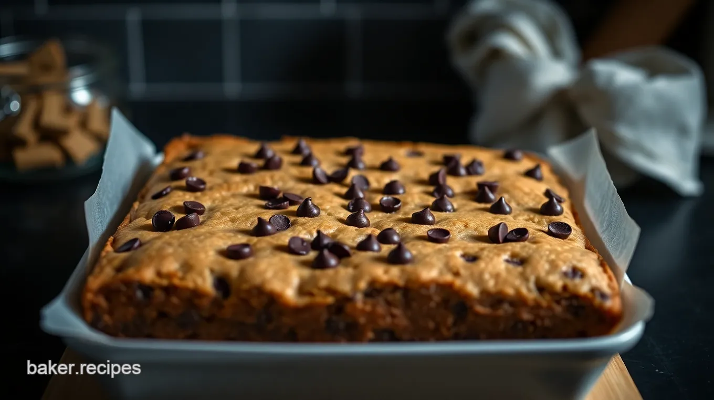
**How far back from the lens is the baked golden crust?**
45.5 centimeters

